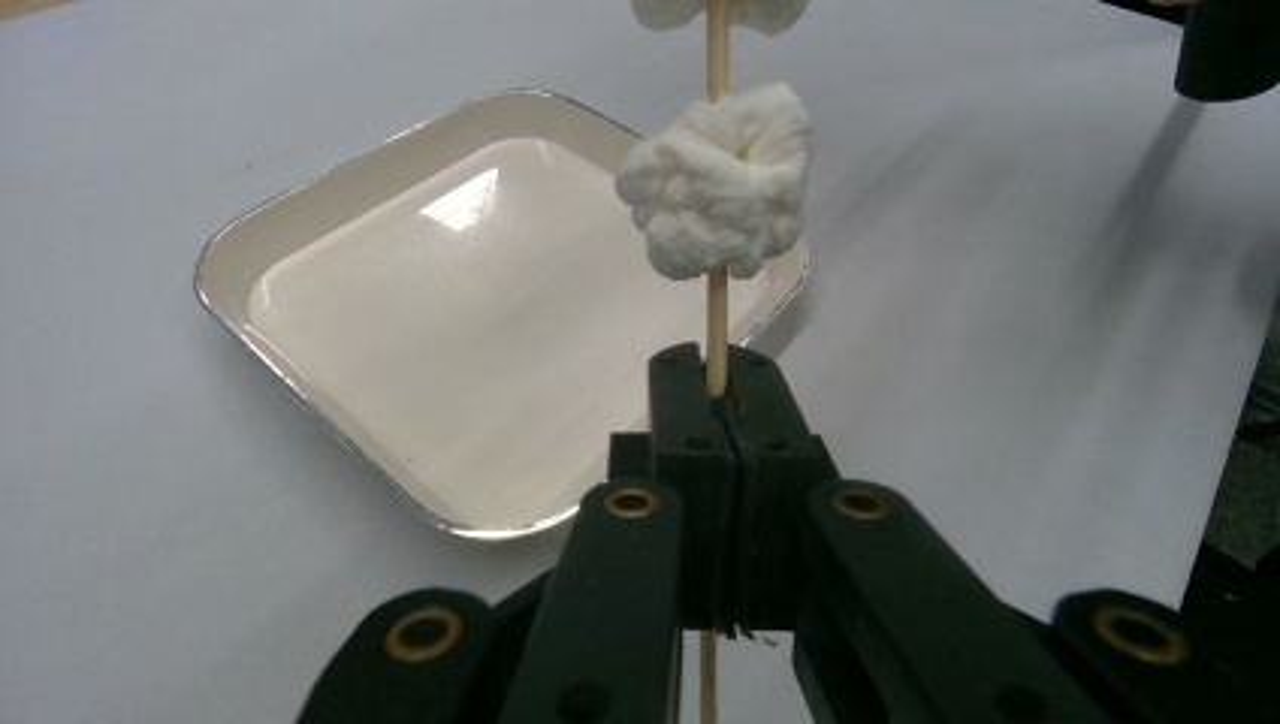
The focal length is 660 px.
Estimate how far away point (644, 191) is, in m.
0.090
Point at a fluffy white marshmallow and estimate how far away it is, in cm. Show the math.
Pixel: (713, 176)
Edges: (641, 228), (808, 149)
Span in pixels = √((808 − 641)² + (228 − 149)²) = 185 px
True span ≈ 2.5 cm
Depth = focal length × true span ÷ span in pixels = 660 × 2.5 ÷ 185 = 8.9 cm
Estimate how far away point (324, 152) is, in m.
0.258
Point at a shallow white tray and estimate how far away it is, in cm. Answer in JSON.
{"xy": [439, 288], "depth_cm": 21.4}
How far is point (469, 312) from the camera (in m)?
0.208
